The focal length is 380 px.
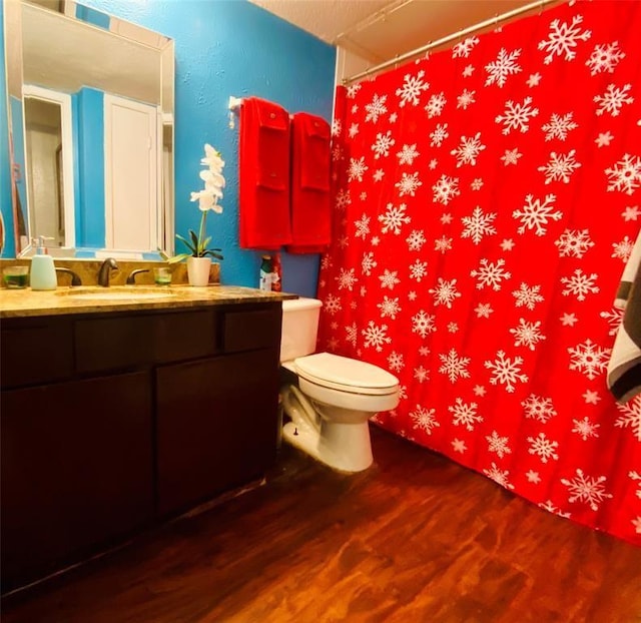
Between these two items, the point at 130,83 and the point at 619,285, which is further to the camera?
the point at 130,83

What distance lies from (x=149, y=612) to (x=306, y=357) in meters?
1.08

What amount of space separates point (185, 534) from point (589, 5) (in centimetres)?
218

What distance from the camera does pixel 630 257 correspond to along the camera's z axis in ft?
3.65

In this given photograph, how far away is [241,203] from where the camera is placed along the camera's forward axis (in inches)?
71.2

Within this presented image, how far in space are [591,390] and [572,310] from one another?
280 mm

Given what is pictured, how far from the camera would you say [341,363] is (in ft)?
5.73

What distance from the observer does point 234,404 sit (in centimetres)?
133

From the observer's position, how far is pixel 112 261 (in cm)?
142

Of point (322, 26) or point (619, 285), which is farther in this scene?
point (322, 26)

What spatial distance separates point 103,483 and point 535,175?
1749 millimetres

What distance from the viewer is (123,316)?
1.03m

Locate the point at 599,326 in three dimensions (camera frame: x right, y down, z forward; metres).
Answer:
(0.94, 0.05, 1.28)

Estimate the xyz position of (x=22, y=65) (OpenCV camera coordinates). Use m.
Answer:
(-1.00, -0.83, 1.27)

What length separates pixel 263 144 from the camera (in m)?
1.75

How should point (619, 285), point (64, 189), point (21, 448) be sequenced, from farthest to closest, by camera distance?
point (64, 189)
point (619, 285)
point (21, 448)

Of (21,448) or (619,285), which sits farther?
(619,285)

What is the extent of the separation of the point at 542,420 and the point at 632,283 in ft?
2.01

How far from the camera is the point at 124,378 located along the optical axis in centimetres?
106

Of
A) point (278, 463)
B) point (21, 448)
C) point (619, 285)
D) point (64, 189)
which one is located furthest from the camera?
point (278, 463)

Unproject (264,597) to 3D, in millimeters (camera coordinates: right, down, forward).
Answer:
(-153, 788, 1042)

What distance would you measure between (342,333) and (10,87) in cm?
170

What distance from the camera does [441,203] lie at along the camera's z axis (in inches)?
65.9
